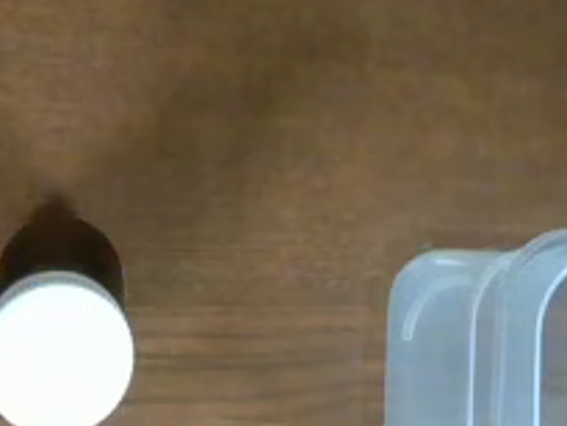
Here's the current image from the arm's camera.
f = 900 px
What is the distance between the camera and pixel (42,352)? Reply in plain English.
Pixel (42,352) appears at a camera distance of 170 millimetres.
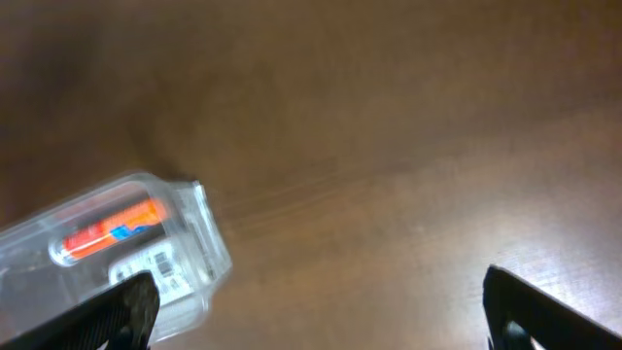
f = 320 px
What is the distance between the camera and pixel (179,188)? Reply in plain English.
Pixel (179,188) appears at a camera distance of 298 millimetres.
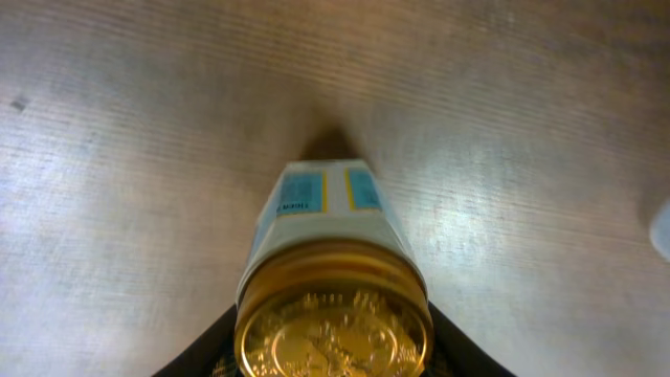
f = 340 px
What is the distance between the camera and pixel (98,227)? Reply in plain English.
Pixel (98,227) appears at a camera distance of 114 millimetres.
